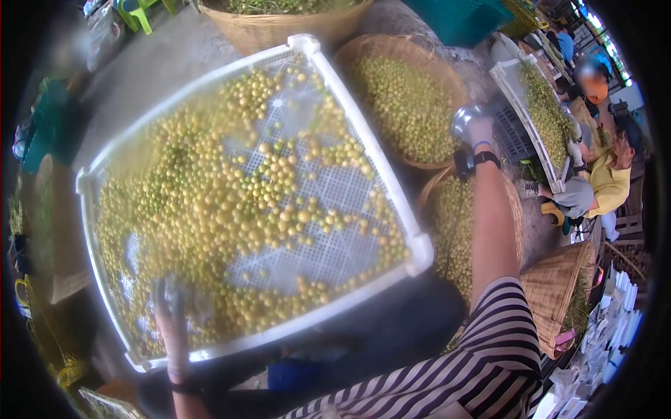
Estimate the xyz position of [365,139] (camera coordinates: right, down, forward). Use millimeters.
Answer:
(66, -129, 402)

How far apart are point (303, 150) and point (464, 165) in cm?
32.9

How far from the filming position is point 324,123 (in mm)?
423

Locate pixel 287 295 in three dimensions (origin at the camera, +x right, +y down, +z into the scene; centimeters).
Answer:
(-8.4, 16.9, 37.7)

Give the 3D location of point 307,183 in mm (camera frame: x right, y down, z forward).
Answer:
(-47, -42, 414)

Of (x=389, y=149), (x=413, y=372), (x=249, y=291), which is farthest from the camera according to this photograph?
(x=389, y=149)

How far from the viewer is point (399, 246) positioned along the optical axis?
0.408 m

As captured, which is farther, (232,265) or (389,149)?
(389,149)

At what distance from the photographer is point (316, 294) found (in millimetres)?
370

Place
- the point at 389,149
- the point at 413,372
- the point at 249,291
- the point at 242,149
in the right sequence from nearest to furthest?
the point at 413,372 < the point at 249,291 < the point at 242,149 < the point at 389,149

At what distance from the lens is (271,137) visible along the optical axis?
1.348 feet

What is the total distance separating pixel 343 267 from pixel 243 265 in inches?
7.55

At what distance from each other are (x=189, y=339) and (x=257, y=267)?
23.8cm

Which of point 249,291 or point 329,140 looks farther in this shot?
point 329,140

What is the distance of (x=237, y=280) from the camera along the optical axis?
1.207ft

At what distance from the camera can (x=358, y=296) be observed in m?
0.371

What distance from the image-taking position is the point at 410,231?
392mm

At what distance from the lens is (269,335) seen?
12.96 inches

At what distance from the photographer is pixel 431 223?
0.597 m

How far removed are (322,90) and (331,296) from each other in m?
0.434

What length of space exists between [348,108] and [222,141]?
27.2 centimetres

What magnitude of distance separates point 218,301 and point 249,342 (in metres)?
0.098
